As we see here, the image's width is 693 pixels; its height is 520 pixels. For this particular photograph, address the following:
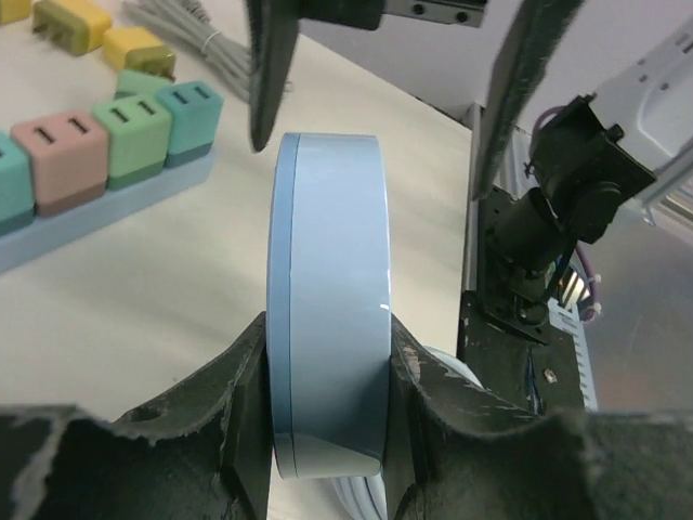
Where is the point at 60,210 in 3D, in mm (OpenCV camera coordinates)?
(-153, -26, 245)

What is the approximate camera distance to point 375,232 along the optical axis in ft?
0.354

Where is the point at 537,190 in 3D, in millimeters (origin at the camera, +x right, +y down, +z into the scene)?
(169, -62, 419)

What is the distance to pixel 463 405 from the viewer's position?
0.077 meters

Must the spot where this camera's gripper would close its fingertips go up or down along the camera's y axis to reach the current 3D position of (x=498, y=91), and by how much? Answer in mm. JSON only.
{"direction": "up", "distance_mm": 84}

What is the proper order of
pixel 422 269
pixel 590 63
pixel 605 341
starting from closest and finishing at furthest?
1. pixel 422 269
2. pixel 605 341
3. pixel 590 63

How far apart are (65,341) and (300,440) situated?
7.31 inches

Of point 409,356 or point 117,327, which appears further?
point 117,327

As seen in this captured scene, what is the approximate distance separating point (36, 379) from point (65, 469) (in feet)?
0.750

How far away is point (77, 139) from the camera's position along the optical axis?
225 millimetres

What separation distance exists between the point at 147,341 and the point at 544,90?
0.616m

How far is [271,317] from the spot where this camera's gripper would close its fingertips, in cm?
4.9

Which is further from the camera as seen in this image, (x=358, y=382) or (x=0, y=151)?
(x=0, y=151)

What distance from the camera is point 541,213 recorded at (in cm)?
40.4

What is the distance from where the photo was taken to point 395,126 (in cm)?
53.2

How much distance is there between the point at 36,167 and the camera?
21.4cm

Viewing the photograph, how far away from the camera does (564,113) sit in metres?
0.381

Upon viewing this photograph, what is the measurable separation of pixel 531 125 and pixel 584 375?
413 mm

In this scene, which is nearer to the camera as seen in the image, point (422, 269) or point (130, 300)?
point (130, 300)

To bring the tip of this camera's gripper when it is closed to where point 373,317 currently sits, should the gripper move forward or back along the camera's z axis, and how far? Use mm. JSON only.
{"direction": "back", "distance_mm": 46}

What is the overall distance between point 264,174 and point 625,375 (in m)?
0.366

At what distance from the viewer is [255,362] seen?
3.93 inches

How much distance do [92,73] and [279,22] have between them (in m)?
0.272

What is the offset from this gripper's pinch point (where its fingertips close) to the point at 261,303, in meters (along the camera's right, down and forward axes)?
(-0.050, 0.009, 0.155)

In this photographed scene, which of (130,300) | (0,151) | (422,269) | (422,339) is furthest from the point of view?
(422,269)

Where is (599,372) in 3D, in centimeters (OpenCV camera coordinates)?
(22.1, 9.8, 41.3)

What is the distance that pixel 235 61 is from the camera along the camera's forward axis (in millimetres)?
438
